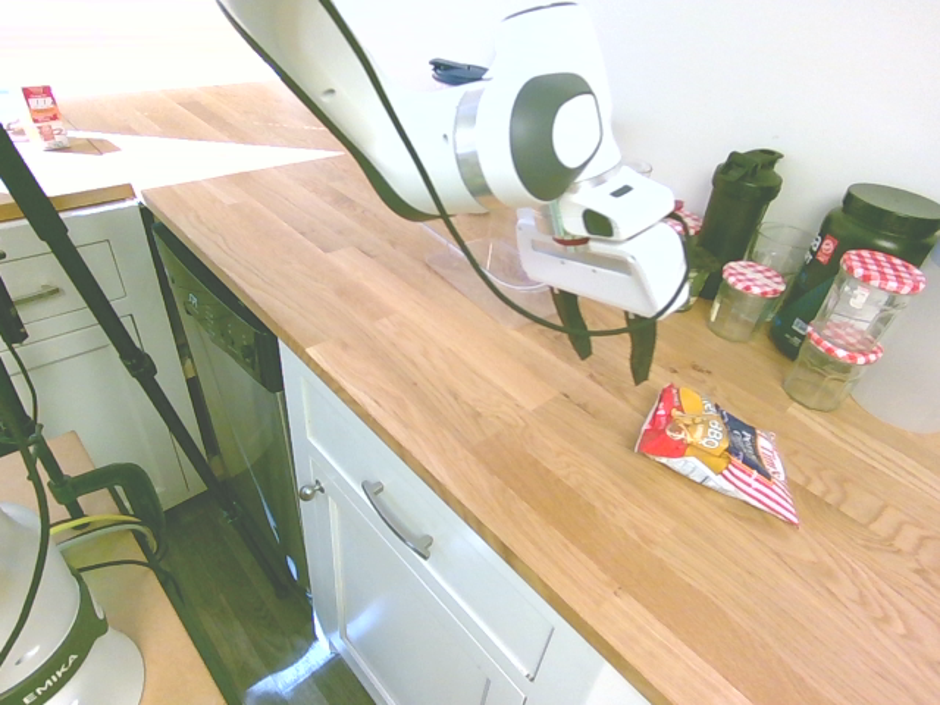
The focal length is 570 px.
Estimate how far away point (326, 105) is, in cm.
39.4
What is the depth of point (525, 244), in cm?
61.4
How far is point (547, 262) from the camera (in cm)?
59.5
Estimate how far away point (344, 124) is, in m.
0.411
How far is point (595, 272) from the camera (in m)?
0.534
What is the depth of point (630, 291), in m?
0.505
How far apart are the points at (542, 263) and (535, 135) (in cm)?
22.9
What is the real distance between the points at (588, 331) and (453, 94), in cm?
31.1
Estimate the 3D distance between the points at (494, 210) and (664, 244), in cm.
14.5
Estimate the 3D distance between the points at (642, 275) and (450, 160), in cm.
18.3
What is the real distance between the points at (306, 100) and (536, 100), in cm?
15.8
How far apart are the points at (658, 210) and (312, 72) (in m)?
0.280
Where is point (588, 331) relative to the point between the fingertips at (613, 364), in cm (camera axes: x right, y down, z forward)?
-2.3, -3.7, 2.2
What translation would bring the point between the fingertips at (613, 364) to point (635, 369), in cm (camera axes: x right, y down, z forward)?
0.9, 0.3, -5.1
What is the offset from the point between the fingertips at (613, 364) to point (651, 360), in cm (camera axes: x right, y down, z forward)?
2.6, -0.5, -4.9
